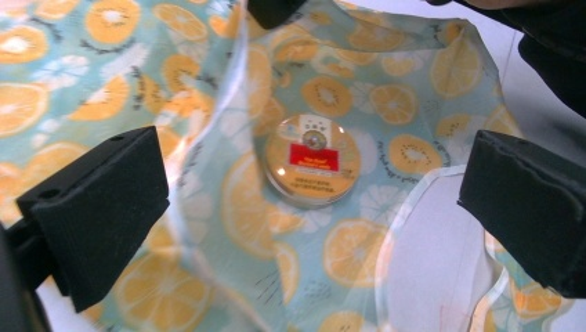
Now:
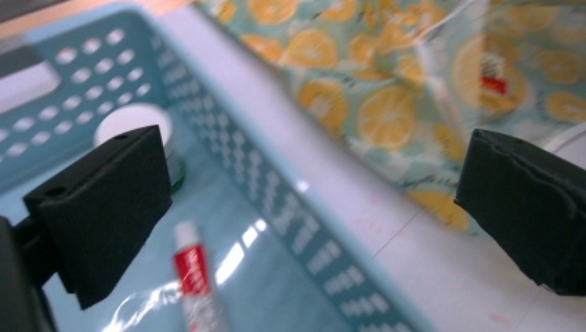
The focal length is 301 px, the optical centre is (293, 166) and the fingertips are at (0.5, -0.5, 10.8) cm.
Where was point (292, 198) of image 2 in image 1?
out of view
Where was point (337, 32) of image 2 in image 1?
[103, 134]
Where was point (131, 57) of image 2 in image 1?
out of view
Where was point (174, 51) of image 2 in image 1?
out of view
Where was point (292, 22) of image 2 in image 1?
[41, 126]
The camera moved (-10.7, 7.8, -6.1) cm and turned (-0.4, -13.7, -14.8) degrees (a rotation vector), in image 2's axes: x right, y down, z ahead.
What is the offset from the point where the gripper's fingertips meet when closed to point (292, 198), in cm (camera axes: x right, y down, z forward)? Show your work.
Same point in image 1: out of view, so can't triangulate
Depth ≈ 14.7 cm
Right of the camera = (x - centre x) × depth / focal length = (292 - 293) × 14.7 / 301 = 0.0 cm
Down from the camera = (y - centre y) × depth / focal length = (198 - 166) × 14.7 / 301 = 1.6 cm
Offset = (right, down, depth) - fingertips = (0.0, 1.6, 14.7) - (0.5, -0.5, 10.8) = (-0.5, 2.1, 3.9) cm
Between the fingers? no
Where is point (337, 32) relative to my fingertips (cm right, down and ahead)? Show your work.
Same point in image 1: (103, 134)
Lens distortion: small
Without the rotation = (103, 134) rotated by (0.4, 13.7, 14.8) degrees = (204, 101)
Shift in x = 204 - 337 = -133 px
Pixels from centre = 204 - 293 = -89 px
Depth = (focal length × move right - pixels from centre × move ahead) / shift = (301 × (-10.7) - (-89) × (-6.1)) / (-133) = (-3220.7 - 542.9) / (-133) = -3763.6 / (-133) = 28.3 cm
Right of the camera = (x - centre x) × depth / focal length = (337 - 293) × 28.3 / 301 = 4.1 cm
Down from the camera = (y - centre y) × depth / focal length = (32 - 166) × 28.3 / 301 = -12.6 cm
Offset = (right, down, depth) - fingertips = (4.1, -12.6, 28.3) - (0.5, -0.5, 10.8) = (3.6, -12.1, 17.5) cm
Between the fingers? no
